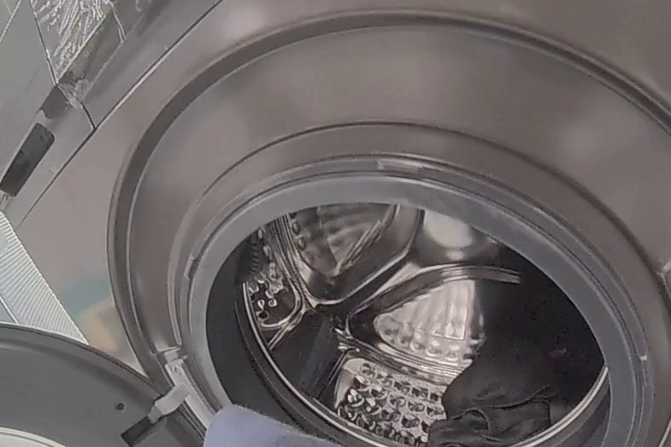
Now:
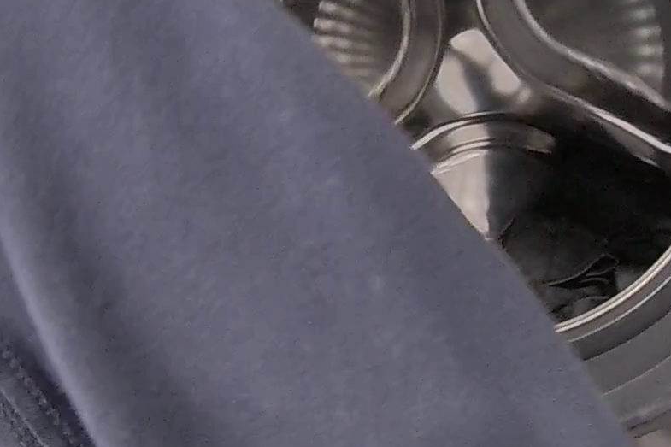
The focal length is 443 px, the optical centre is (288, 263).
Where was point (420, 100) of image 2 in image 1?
[409, 242]
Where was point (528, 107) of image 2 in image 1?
[497, 248]
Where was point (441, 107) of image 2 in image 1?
[431, 244]
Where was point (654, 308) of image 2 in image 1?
out of view
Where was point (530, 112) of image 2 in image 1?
[499, 252]
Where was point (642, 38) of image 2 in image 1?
hidden
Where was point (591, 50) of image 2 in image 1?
hidden
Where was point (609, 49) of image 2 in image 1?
hidden
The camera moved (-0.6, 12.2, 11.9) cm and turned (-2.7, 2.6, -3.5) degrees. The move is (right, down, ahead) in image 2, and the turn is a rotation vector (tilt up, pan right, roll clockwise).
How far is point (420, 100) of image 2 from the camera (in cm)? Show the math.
In image 1: (409, 242)
Lens distortion: too large to triangulate
Estimated depth ≈ 42.3 cm
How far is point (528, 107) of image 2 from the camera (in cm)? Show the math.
In image 1: (497, 248)
Lens distortion: too large to triangulate
Estimated depth ≈ 37.9 cm
